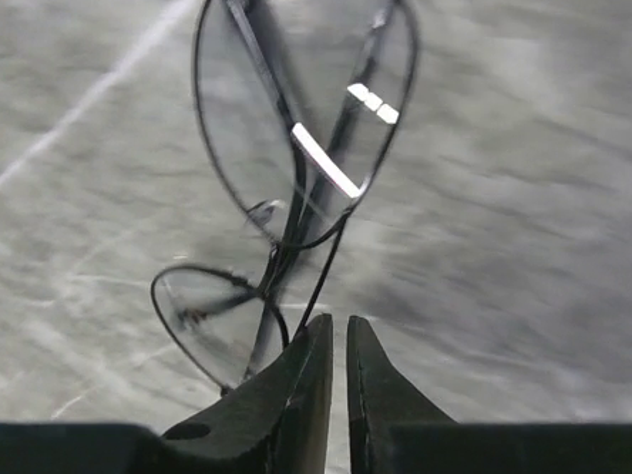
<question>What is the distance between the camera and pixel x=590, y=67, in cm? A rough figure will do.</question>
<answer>11</answer>
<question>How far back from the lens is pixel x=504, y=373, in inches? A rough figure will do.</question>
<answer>6</answer>
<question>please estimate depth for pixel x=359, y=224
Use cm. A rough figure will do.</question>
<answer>15</answer>
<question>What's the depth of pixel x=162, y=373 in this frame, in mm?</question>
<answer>208</answer>
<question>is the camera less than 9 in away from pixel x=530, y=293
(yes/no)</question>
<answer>Yes.</answer>
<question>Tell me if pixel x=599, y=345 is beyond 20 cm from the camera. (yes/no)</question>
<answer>No.</answer>
